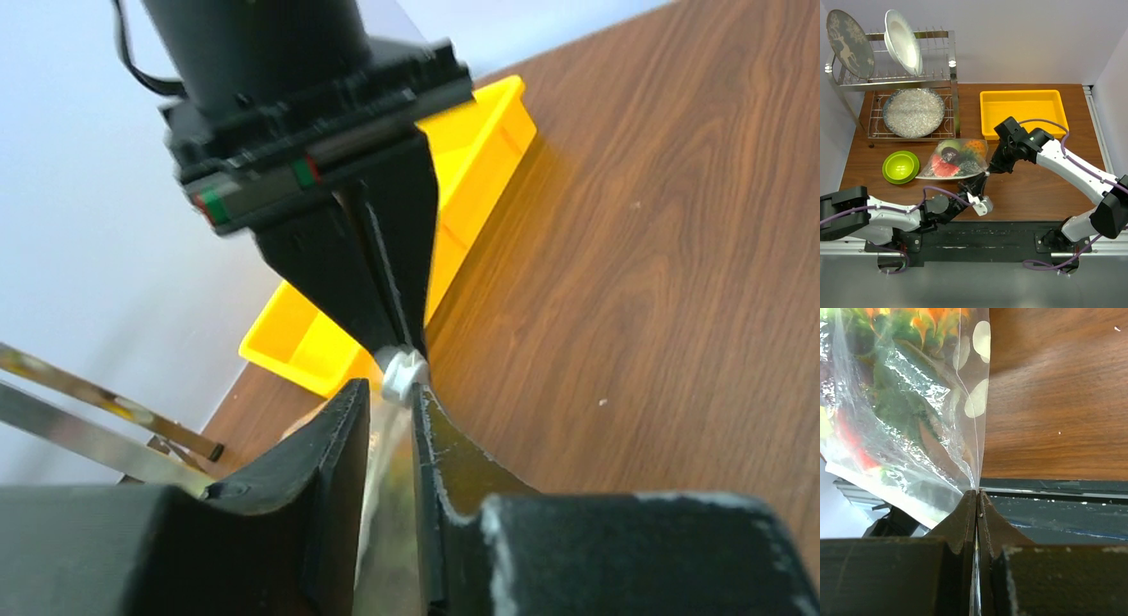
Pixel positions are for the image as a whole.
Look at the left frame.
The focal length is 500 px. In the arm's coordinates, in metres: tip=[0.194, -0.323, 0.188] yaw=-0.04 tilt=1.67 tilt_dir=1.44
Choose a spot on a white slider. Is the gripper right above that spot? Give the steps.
White slider: at (400, 375)
Where the gripper would land: (646, 574)
Error right in the picture ≈ 0.001 m
Error up in the picture ≈ 0.010 m
Picture right, in the arm's axes = (cos(yaw), sin(yaw)) = (cos(-0.04), sin(-0.04)) = (0.999, -0.040)
Picture up, in the arm's axes = (-sin(yaw), cos(yaw)) = (0.040, 0.999)
Move = error right × picture right + error up × picture up = 0.001 × (0.999, -0.040) + 0.010 × (0.040, 0.999) = (0.001, 0.010) m
New position = tip + move = (0.194, -0.323) + (0.001, 0.010) = (0.195, -0.313) m
Length of the move = √(0.001² + 0.010²) = 0.010 m
Lined up (within 0.02 m)? 0.010 < 0.02, so yes
